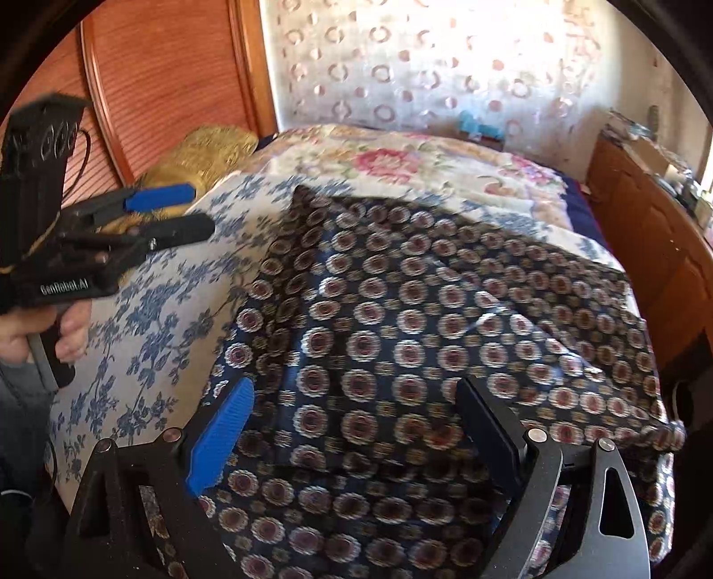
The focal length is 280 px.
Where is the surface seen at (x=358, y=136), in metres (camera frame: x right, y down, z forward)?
(0.032, -0.854, 1.216)

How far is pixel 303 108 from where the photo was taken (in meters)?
1.821

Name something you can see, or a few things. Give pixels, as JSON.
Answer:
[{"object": "reddish slatted wooden panel", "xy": [170, 76]}, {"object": "dark medallion-print garment", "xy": [424, 312]}]

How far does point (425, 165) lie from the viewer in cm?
100.0

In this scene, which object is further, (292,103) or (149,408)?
(292,103)

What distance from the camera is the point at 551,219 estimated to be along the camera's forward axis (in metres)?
0.783

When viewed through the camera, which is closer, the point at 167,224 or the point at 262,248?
the point at 167,224

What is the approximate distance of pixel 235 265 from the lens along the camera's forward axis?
317mm

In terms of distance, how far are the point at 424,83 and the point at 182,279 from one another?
77.36 inches

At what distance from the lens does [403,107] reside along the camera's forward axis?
159.8cm

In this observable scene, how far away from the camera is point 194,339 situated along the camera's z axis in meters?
0.255

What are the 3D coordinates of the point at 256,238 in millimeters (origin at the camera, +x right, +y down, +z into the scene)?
(-122, -92, 344)

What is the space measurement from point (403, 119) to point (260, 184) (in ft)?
5.761

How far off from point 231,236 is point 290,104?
215.1 cm

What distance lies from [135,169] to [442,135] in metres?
1.852

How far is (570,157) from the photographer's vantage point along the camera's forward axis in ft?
4.360

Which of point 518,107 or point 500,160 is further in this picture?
point 518,107

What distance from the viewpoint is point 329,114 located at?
1805 millimetres
